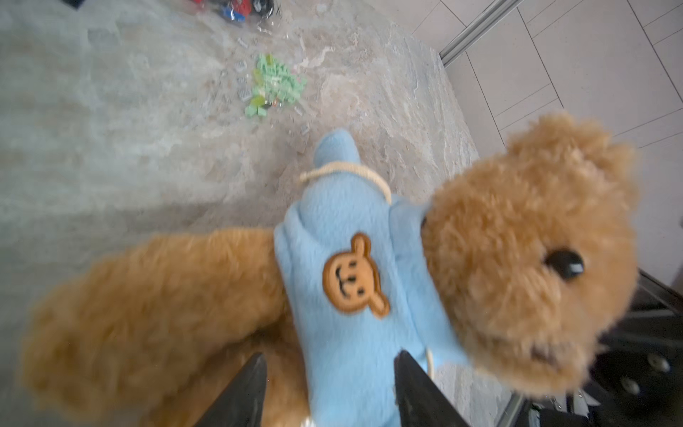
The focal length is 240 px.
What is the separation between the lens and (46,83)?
14.9 centimetres

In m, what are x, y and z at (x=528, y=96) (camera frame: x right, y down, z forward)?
(0.485, -0.298, 0.581)

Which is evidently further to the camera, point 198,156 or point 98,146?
point 198,156

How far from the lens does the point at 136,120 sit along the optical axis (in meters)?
0.173

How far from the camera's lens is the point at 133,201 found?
0.519 ft

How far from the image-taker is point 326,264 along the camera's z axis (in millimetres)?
124

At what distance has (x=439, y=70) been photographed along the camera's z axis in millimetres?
623

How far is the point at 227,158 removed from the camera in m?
0.206

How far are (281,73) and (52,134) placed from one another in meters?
0.196

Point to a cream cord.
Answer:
(363,171)

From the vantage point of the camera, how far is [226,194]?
197 millimetres

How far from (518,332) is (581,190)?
0.063m

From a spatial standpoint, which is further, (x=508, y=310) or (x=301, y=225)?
(x=301, y=225)

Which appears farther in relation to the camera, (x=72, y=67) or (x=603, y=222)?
(x=72, y=67)

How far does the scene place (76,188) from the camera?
143 mm

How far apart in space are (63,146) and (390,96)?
41.8cm

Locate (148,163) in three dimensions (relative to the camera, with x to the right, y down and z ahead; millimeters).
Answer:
(-128, -43, 169)

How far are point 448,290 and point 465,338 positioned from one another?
2.3 cm
